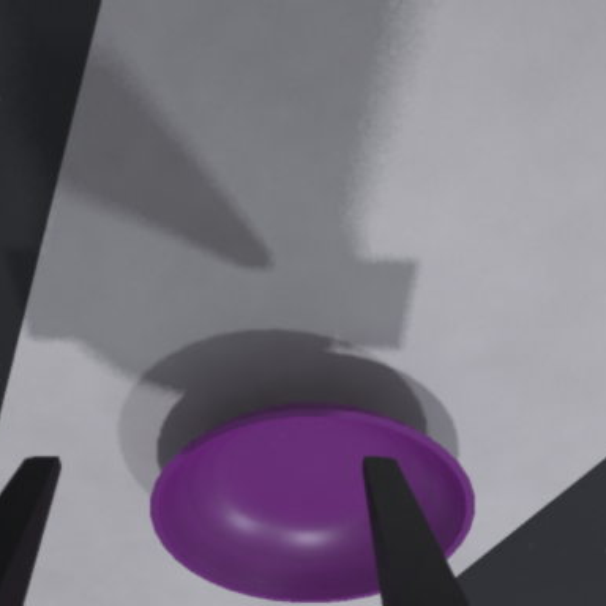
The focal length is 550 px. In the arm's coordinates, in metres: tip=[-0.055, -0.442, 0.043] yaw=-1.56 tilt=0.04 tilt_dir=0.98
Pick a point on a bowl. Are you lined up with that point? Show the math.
Bowl: pixel (299, 499)
Going straight down, the gripper lands at: (229, 324)
Offset right in the image ~ 0.026 m
Offset up in the image ~ -0.084 m
Image right, in the arm's axes = (cos(yaw), sin(yaw)) = (cos(-1.56), sin(-1.56)) = (0.011, -1.000)
Image up, in the arm's axes = (-sin(yaw), cos(yaw)) = (1.000, 0.011)
Move = offset right * image right + offset up * image up = 0.026 * (0.011, -1.000) + (-0.084) * (1.000, 0.011) = (-0.084, -0.027) m
Target = tip + move = (-0.055, -0.442) + (-0.084, -0.027) = (-0.139, -0.469) m
Distance to move = sqrt((-0.084)**2 + (-0.027)**2) = 0.088 m
Lined up (within 0.02 m)? 0.088 >= 0.02, so no
